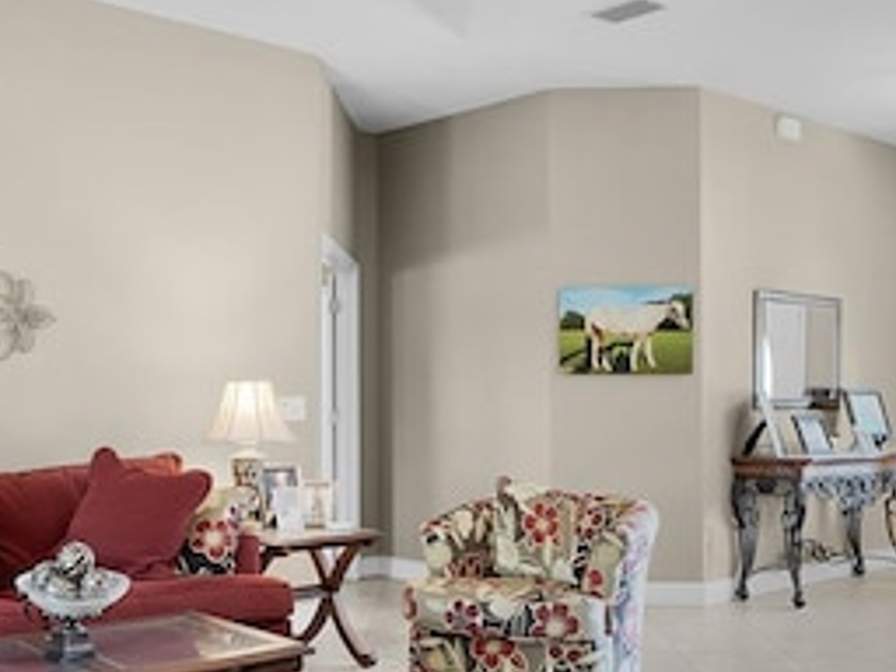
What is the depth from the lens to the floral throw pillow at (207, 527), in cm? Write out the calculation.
Edge pixels: (214, 490), (214, 575)
Physical span across the line of sight ~ 35.0 cm
Apparent span = 575 - 490 = 85 px
Focal length ~ 1110 px
Distance = focal length * physical span / apparent span = 1110 * 35.0 / 85 = 457.1 cm
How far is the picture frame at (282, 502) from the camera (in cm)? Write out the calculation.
Edge pixels: (281, 463), (286, 533)
Physical span across the line of sight ~ 33.1 cm
Apparent span = sqrt((286 - 281)**2 + (533 - 463)**2) = 70 px
Distance = focal length * physical span / apparent span = 1110 * 33.1 / 70 = 524.9 cm
